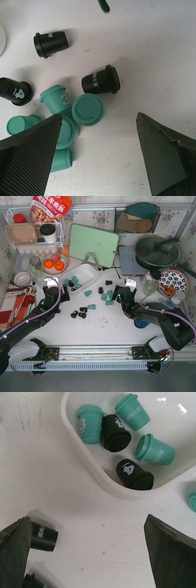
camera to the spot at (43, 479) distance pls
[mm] Approximately 290 mm
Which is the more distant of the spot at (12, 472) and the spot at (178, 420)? The spot at (178, 420)
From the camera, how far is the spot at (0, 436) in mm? Approximately 302 mm
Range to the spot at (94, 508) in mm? Approximately 286 mm
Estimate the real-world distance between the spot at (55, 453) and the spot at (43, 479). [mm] Approximately 40 mm
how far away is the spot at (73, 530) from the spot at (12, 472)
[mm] Approximately 110 mm
